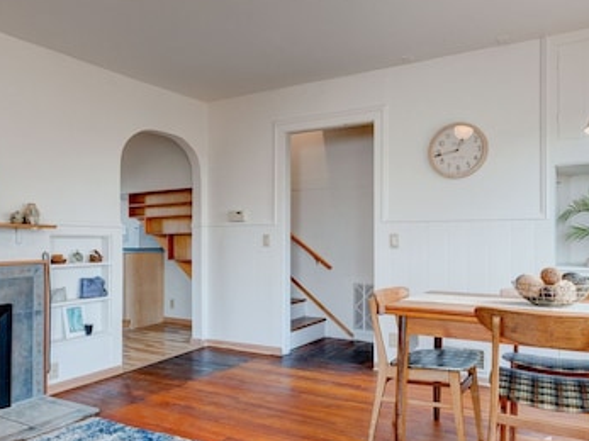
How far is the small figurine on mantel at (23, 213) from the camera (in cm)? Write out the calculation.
Edge pixels: (9, 214), (40, 214)
Real size ≈ 22.7 cm
Apparent size = 40 - 9 = 31 px
Focal length ≈ 500 px
Depth = focal length * real size / apparent size = 500 * 22.7 / 31 = 366.1 cm
